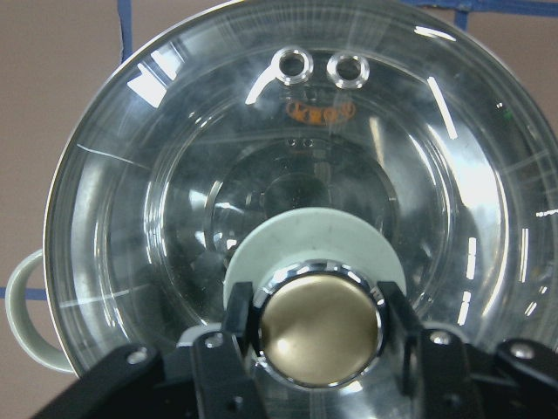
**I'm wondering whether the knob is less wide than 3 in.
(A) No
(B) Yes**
B

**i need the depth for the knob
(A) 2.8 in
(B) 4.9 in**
B

